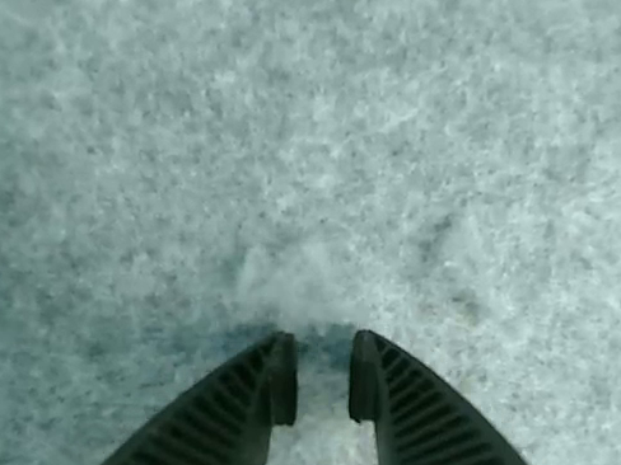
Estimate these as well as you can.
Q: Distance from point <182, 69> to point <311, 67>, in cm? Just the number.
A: 2.6
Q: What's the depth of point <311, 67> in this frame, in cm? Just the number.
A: 11.8
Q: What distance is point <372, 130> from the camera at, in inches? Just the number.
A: 4.7
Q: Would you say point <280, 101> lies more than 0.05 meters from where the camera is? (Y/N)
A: Y
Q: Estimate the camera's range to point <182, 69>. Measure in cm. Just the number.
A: 11.6
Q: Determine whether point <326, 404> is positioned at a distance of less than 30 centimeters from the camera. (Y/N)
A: Y
